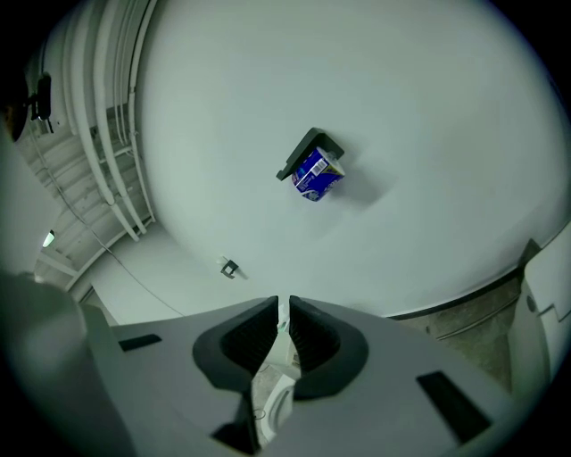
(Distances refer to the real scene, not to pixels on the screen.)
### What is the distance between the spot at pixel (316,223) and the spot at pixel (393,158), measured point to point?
approx 13.5 inches

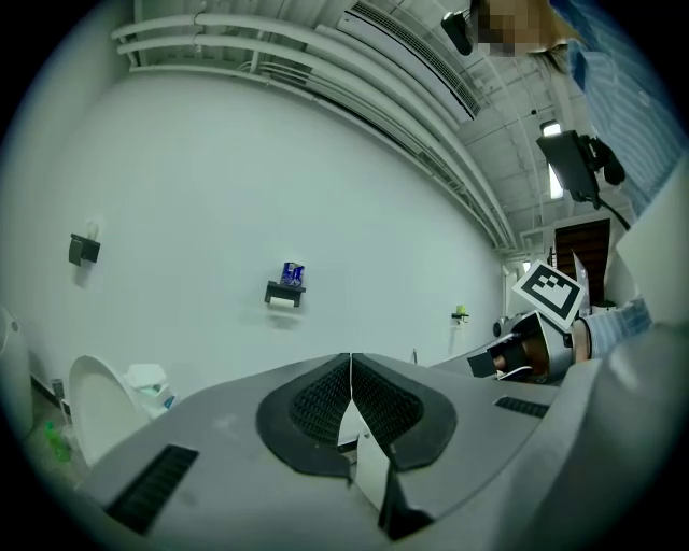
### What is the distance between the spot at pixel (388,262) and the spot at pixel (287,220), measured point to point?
approx 27.8 inches

